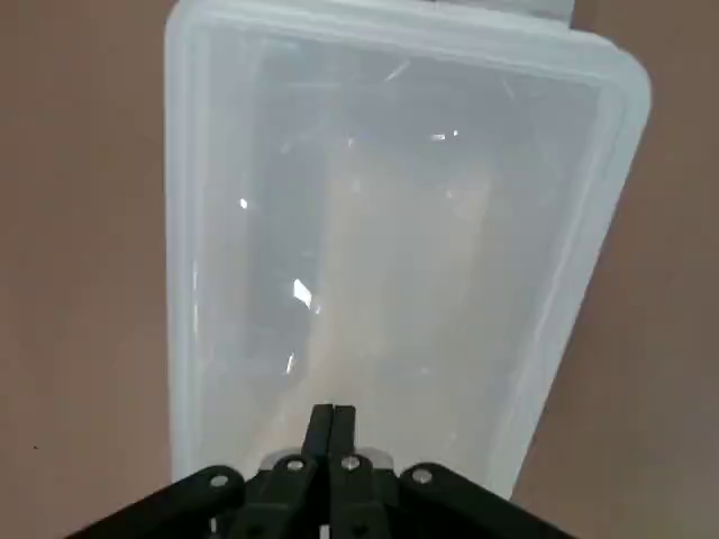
> Approach-axis distance from fingertips to the lid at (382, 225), please.
A) 5.5 cm
B) 11.1 cm
B)
> left/right distance from the fingertips to the lid
A) right by 2.1 cm
B) left by 2.1 cm
A)
